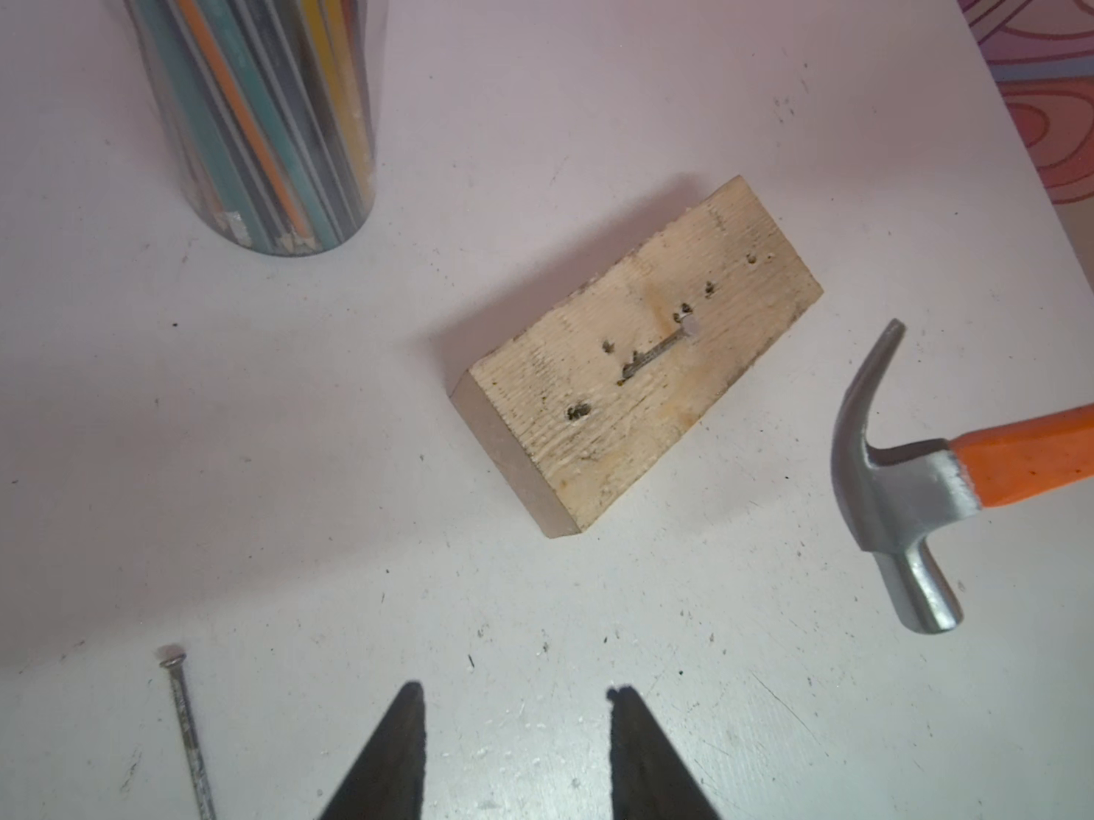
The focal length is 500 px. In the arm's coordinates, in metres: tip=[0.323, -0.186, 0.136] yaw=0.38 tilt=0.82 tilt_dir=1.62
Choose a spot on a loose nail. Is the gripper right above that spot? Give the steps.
Loose nail: at (193, 752)
Where the gripper would land: (416, 650)
Error right in the picture ≈ -0.077 m
Error up in the picture ≈ -0.029 m
Picture right, in the arm's axes = (cos(yaw), sin(yaw)) = (cos(0.38), sin(0.38)) = (0.929, 0.371)
Picture up, in the arm's axes = (-sin(yaw), cos(yaw)) = (-0.371, 0.929)
Move = error right × picture right + error up × picture up = -0.077 × (0.929, 0.371) + (-0.029) × (-0.371, 0.929) = (-0.061, -0.056) m
Target = tip + move = (0.323, -0.186) + (-0.061, -0.056) = (0.262, -0.242) m
Length of the move = √((-0.061)² + (-0.056)²) = 0.083 m
Lined up (within 0.02 m)? 0.083 ≥ 0.02, so no
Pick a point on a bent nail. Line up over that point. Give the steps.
Bent nail: at (652, 353)
Where the gripper would land: (416, 650)
Error right in the picture ≈ 0.092 m
Error up in the picture ≈ 0.117 m
Picture right, in the arm's axes = (cos(yaw), sin(yaw)) = (cos(0.38), sin(0.38)) = (0.929, 0.371)
Picture up, in the arm's axes = (-sin(yaw), cos(yaw)) = (-0.371, 0.929)
Move = error right × picture right + error up × picture up = 0.092 × (0.929, 0.371) + 0.117 × (-0.371, 0.929) = (0.042, 0.143) m
Target = tip + move = (0.323, -0.186) + (0.042, 0.143) = (0.365, -0.043) m
Length of the move = √(0.042² + 0.143²) = 0.149 m
Already lined up (within 0.02 m)? 0.149 ≥ 0.02, so no
